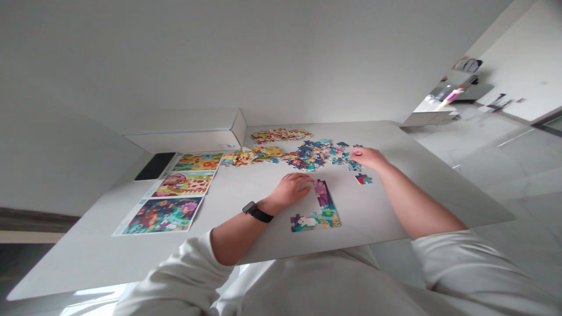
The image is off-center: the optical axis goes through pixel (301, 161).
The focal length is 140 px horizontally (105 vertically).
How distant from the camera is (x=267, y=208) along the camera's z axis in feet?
1.121

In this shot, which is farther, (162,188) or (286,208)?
(162,188)

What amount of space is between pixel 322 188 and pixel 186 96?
94.4 centimetres

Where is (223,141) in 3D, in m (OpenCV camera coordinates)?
(-0.330, -0.113, 0.581)

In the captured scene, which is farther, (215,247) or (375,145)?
(375,145)

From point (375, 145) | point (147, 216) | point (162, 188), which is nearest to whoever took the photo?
point (147, 216)

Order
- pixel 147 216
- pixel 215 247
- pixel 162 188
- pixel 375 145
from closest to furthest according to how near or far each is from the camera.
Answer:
1. pixel 215 247
2. pixel 147 216
3. pixel 162 188
4. pixel 375 145

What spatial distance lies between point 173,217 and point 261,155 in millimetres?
356

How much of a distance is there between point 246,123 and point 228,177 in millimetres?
423

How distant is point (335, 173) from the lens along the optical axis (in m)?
0.514

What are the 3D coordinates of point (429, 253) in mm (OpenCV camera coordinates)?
(236, 224, 256)

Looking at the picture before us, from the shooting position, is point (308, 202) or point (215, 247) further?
point (308, 202)

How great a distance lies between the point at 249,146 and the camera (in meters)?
0.613

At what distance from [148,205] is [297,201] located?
0.454m

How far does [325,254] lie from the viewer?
36.8cm

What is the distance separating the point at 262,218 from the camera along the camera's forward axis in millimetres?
333

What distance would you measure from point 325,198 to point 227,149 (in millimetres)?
468

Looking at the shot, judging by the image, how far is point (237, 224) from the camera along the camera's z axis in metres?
0.301

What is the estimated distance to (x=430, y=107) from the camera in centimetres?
196.8

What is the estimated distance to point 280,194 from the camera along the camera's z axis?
0.365 m

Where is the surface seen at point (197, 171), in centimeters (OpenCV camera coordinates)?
(-38.4, 4.6, 50.8)

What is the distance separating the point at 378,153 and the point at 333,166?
16.9 cm

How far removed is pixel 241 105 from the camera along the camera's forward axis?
72.9 centimetres
